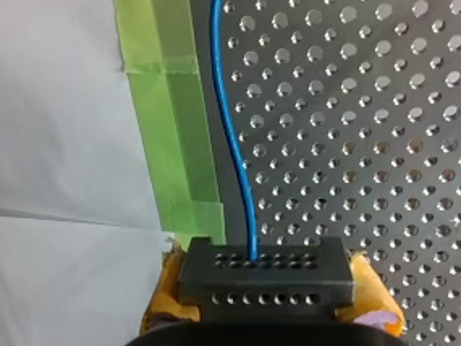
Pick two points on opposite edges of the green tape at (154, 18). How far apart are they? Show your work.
Actual size ≈ 4.6 cm
Opposite edges: (141, 125), (204, 115)
Apparent size = sqrt((204 - 141)^2 + (125 - 115)^2) = 64 px
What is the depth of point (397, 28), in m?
0.280
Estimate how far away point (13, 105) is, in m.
0.361
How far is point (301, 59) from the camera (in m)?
0.298
